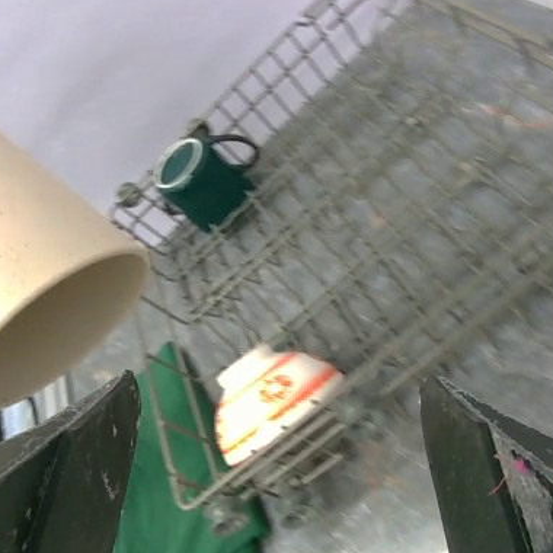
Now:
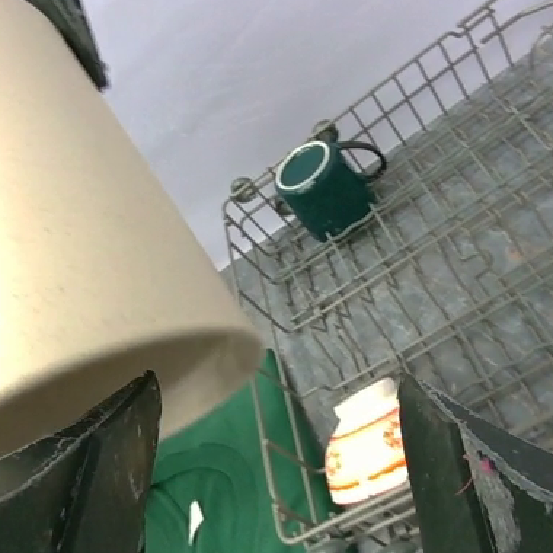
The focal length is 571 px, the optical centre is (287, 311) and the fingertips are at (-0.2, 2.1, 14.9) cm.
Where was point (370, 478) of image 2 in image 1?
[250, 434]
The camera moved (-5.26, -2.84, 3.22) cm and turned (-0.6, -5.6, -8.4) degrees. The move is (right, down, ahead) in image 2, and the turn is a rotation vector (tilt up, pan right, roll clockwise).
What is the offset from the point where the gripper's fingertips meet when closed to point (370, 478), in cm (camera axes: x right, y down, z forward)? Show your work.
Same point in image 1: (250, 434)
Lens distortion: small
Corrected for the turn = (250, 434) rotated by (0.6, 5.6, 8.4) degrees = (289, 425)
Parallax in x = 289 - 370 = -81 px
Pixels from centre = 289 - 287 = 2 px
Depth = (focal length · move right - pixels from centre · move ahead) / parallax = (571 · (-5.26) - 2 · 3.22) / (-81) = (-3003.46 - 6.44) / (-81) = -3009.9 / (-81) = 37.2 cm
Right of the camera = (x - centre x) · depth / focal length = (370 - 287) · 37.2 / 571 = 5.4 cm
Down from the camera = (y - centre y) · depth / focal length = (478 - 311) · 37.2 / 571 = 10.9 cm
From the fingertips = (right, down, depth) - fingertips = (5.4, 10.9, 37.2) - (-0.2, 2.1, 14.9) = (5.6, 8.8, 22.3) cm
Would closing now pinch that exact spot? no
